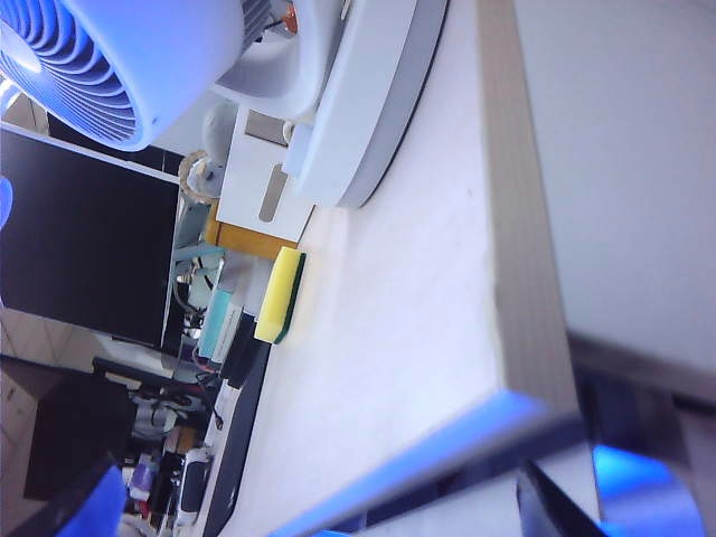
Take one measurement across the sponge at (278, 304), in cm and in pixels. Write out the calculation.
True size ≈ 11.4 cm
Endpoints: (268, 341), (293, 249)
Apparent size = sqrt((293 - 268)^2 + (341 - 249)^2) = 95 px
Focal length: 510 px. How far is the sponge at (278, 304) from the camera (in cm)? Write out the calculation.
Distance = focal length * true size / apparent size = 510 * 11.4 / 95 = 61.2 cm
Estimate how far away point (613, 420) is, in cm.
14.5
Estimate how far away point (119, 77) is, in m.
0.29
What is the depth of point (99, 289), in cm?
92.4
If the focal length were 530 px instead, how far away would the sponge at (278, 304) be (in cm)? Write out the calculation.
Distance = focal length * true size / apparent size = 530 * 11.4 / 95 = 63.6 cm
